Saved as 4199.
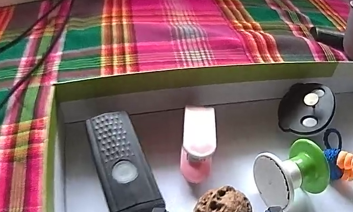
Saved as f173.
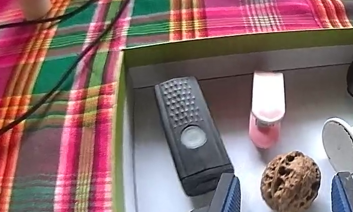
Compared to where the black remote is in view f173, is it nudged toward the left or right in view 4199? Left
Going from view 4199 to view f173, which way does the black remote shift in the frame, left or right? Right
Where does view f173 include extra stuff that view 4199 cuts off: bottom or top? Bottom
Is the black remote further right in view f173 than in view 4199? Yes
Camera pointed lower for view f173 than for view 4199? Yes
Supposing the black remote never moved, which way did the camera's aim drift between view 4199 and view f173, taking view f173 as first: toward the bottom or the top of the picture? The top
